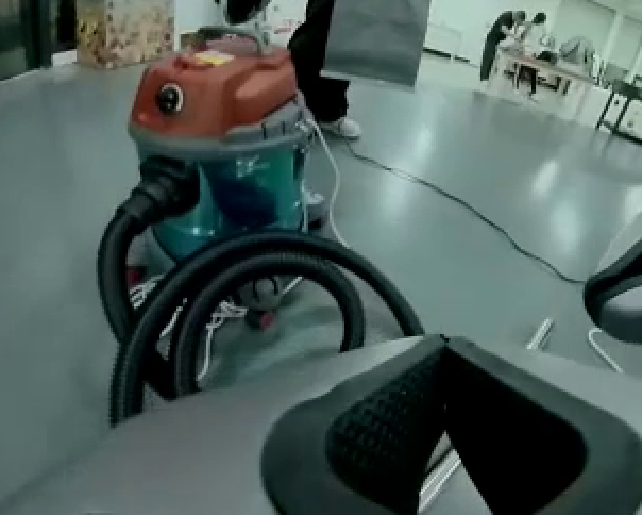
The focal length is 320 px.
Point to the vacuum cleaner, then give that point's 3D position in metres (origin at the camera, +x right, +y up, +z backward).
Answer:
(213, 137), at (-0.160, 0.162, -0.454)

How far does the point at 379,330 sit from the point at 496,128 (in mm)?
1735

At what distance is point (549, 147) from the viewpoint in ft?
5.090

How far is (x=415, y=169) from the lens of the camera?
3.861 ft

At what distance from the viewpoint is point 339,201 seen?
38.65 inches

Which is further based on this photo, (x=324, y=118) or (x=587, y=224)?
(x=324, y=118)

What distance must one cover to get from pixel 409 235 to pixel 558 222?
60.5 cm

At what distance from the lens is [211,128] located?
448 millimetres

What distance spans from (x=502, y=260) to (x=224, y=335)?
0.698 m

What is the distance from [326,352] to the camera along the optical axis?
61.3cm

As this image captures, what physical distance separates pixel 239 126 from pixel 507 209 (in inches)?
36.74

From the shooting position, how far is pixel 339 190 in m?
1.028

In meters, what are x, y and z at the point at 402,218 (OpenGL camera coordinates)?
(0.237, 0.113, -0.931)

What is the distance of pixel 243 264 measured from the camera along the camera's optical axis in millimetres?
474

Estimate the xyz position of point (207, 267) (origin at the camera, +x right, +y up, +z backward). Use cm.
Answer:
(-15.3, -1.5, -45.8)

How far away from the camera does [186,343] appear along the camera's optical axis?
420mm

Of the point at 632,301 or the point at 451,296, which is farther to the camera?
the point at 451,296

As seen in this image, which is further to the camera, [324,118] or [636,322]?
[324,118]
